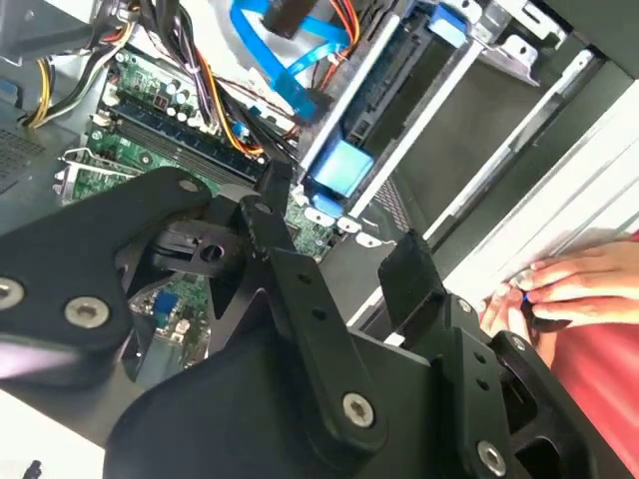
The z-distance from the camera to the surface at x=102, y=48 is 298 mm.
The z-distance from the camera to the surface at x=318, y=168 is 218 mm.
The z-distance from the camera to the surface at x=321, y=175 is 216 mm.
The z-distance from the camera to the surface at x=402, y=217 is 282 mm.
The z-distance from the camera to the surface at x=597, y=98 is 181 mm.
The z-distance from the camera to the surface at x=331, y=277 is 371 mm.
